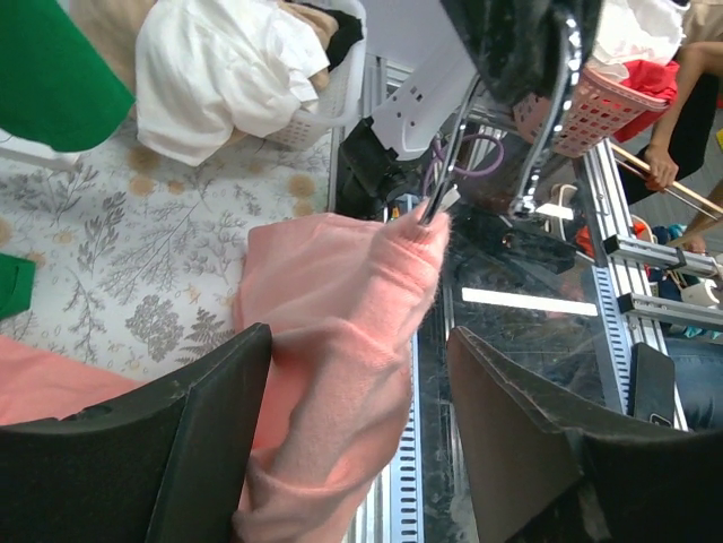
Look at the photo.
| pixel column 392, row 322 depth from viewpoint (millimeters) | 138 |
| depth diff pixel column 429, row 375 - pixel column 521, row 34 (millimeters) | 499 |
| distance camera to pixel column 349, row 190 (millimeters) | 589 |
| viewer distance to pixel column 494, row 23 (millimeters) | 75 |
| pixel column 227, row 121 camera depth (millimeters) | 484 |
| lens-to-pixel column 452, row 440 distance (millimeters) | 546 |
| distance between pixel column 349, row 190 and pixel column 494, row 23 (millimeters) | 521 |
